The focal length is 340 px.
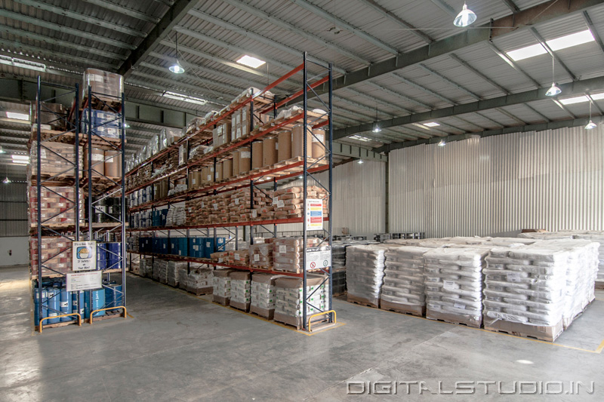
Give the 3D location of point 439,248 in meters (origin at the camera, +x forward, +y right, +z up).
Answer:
(8.45, 3.42, -1.19)

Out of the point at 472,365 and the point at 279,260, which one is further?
the point at 279,260

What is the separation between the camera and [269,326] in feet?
25.0

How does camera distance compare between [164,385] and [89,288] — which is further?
[89,288]

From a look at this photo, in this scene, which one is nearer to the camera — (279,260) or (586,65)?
(279,260)

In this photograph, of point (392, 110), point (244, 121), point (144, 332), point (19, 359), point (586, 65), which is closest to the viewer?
point (19, 359)

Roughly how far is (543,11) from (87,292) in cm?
1310

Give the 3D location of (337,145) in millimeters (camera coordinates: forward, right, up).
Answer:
(21438, 2272, 3491)

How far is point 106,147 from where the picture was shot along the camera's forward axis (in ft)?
31.7

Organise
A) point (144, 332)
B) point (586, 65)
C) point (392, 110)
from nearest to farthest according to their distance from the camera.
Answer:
point (144, 332)
point (586, 65)
point (392, 110)

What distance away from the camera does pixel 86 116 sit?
878 cm

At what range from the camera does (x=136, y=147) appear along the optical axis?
2198 centimetres

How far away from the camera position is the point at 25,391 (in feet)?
15.5

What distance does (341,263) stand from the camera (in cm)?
1208

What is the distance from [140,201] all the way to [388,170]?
15727mm

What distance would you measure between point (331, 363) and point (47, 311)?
6.82 meters

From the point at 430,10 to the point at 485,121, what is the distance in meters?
11.2

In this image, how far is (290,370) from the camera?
523cm

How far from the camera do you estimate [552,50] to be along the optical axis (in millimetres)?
10555

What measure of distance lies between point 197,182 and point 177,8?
5.85m

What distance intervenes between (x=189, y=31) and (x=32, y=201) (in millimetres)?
6105

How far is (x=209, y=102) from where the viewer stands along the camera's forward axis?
13.9 metres

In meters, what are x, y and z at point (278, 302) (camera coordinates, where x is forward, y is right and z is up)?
(7.96, -0.54, -2.40)
